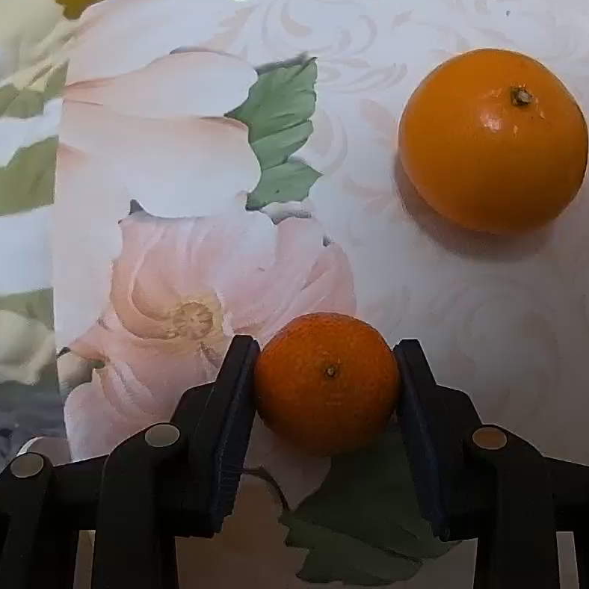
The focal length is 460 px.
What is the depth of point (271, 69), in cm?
17.3
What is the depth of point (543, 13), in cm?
20.2
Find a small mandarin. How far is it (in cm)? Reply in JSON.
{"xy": [327, 393], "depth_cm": 9.5}
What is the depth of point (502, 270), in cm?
14.2
